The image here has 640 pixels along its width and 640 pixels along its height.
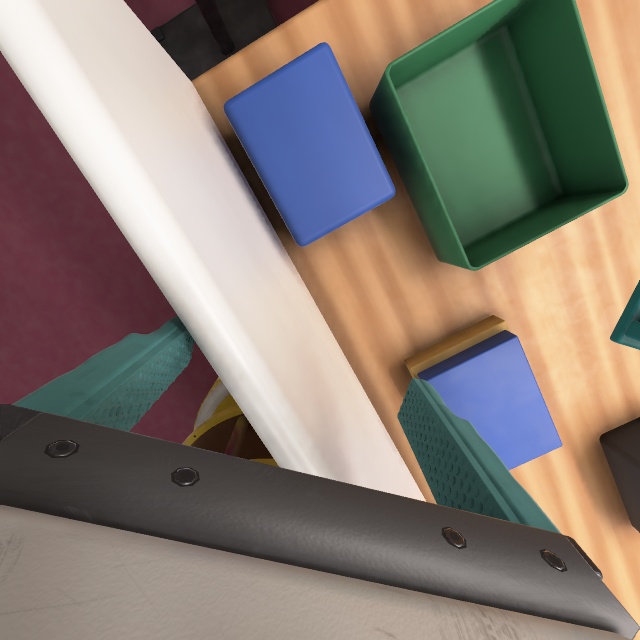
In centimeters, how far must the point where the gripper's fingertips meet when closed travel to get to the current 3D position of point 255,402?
4.3

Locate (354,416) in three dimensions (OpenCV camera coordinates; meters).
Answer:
(0.029, 0.082, 0.306)

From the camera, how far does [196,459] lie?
0.220 ft

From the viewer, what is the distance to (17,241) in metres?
1.151

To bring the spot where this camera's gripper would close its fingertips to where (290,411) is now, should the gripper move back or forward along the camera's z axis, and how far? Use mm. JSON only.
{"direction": "back", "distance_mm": 32}

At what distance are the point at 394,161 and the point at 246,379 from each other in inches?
15.26

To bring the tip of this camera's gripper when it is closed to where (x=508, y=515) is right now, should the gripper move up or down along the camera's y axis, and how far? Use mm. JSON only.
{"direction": "down", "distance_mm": 27}

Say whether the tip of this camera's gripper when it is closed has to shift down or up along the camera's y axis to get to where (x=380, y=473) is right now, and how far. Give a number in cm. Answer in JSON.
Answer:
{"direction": "down", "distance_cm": 9.6}

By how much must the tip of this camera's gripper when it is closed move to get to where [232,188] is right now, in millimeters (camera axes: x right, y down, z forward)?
(-64, -136, 118)

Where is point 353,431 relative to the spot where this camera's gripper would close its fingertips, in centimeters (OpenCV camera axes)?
(3.4, 5.6, 8.1)

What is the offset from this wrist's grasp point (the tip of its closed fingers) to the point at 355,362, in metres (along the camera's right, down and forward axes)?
(0.060, 0.035, 0.333)

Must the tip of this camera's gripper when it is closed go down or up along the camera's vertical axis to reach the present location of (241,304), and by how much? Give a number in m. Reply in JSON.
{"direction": "up", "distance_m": 0.033}

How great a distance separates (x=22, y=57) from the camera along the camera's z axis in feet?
0.370

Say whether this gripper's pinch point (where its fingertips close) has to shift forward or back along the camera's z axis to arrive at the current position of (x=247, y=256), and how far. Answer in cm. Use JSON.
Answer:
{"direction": "forward", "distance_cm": 3.8}

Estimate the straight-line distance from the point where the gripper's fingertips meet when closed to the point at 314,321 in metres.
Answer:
0.192

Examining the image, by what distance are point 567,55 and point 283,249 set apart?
1.149 ft

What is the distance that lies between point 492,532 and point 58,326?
148.0cm

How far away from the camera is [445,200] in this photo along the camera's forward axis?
1.505 ft

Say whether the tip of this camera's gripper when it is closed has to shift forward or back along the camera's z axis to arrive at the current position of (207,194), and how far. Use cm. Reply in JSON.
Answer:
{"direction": "forward", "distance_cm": 2.0}

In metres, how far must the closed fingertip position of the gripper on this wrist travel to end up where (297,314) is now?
0.112
